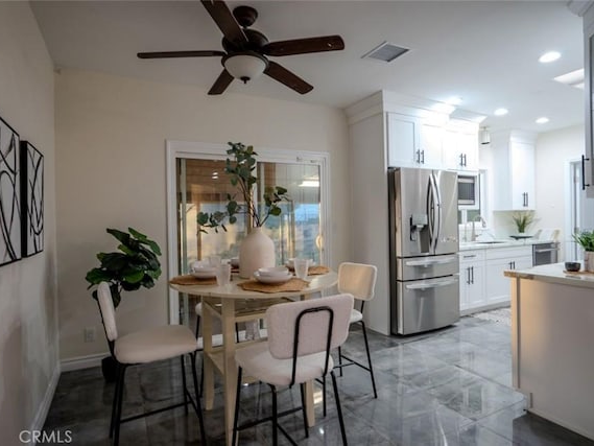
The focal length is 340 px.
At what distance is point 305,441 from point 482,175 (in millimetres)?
5161

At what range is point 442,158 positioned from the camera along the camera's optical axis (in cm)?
432

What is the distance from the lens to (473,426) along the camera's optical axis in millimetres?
2152

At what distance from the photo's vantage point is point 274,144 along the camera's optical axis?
3886 mm

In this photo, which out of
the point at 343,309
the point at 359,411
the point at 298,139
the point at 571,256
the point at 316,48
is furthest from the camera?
the point at 571,256

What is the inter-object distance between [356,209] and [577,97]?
2897 millimetres

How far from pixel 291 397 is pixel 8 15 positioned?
9.57 ft

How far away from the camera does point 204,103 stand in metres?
3.50

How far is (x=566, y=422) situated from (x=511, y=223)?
4.50 m

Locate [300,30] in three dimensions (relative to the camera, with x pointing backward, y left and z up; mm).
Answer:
(-2472, -21, 1414)

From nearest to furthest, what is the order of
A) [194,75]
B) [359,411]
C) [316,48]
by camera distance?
[316,48]
[359,411]
[194,75]

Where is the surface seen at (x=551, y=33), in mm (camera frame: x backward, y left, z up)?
(-2627, -1944, 1445)

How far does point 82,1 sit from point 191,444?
9.16 ft

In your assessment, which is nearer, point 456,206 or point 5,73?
point 5,73

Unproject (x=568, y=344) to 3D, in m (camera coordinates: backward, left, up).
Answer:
(-2.10, -1.65, -0.74)

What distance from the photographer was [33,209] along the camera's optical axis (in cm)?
205

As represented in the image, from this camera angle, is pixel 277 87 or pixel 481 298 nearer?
pixel 277 87

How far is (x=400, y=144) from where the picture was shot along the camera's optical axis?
154 inches

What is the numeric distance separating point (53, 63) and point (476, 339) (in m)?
4.88

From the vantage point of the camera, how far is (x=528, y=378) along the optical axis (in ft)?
7.56

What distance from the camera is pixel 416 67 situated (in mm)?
3162

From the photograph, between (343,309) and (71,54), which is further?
(71,54)

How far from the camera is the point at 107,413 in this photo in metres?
2.31
